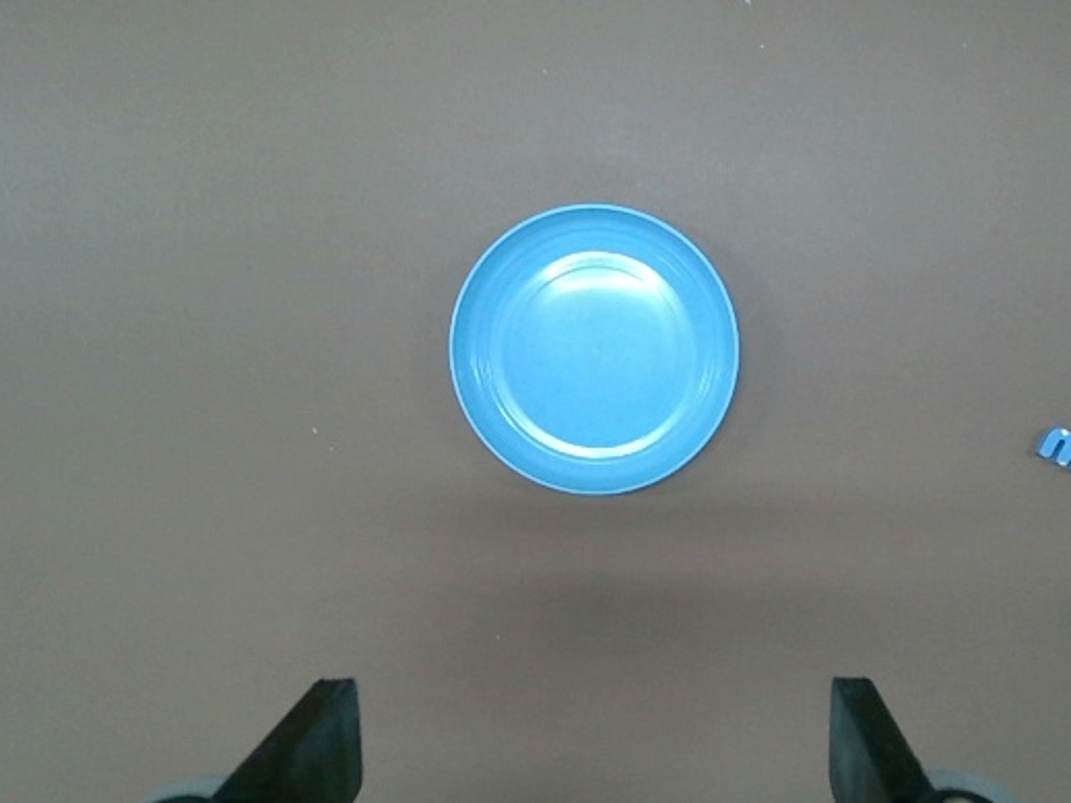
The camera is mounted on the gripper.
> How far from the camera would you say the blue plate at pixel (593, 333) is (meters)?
Close to 0.561 meters.
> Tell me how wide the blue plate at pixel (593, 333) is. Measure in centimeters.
I'd say 19.7 centimeters.
